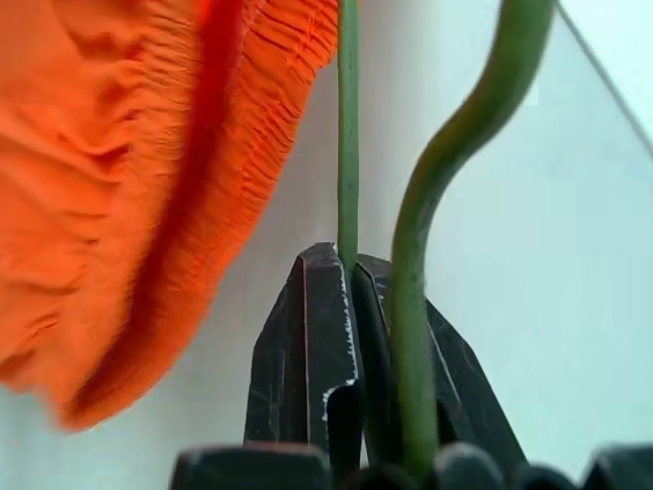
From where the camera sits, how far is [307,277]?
0.244 feet

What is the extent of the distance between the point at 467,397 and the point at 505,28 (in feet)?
0.158

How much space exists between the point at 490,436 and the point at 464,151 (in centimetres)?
3.7

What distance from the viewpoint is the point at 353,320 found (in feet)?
0.218

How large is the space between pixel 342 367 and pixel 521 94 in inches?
1.70

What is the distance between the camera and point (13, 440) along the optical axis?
6.95 inches

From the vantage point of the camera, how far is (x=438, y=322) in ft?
0.224

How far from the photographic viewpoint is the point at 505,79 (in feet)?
0.195

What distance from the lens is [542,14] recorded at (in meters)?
0.056

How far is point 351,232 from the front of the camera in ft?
0.294

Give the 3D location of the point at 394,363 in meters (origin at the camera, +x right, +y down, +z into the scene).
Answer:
(0.009, 0.016, 0.062)

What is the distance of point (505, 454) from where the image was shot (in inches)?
2.27

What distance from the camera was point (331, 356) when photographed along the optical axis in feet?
0.200

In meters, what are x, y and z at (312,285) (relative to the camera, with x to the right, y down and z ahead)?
(-0.002, 0.006, 0.072)

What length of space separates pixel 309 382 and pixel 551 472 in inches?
1.17

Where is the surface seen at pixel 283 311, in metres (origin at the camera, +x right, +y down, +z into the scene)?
(-0.007, 0.010, 0.072)
